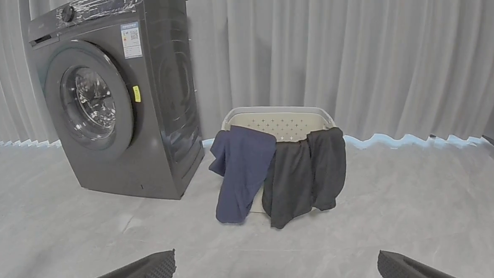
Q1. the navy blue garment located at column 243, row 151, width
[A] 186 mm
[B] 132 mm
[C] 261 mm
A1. A

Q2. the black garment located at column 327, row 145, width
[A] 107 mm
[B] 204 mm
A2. A

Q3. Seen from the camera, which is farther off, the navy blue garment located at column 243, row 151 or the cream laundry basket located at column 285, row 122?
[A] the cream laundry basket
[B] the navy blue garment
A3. A

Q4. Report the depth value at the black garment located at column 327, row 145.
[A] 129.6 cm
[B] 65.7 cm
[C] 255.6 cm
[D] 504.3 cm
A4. B

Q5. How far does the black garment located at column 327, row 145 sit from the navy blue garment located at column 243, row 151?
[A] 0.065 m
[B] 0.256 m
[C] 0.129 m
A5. B

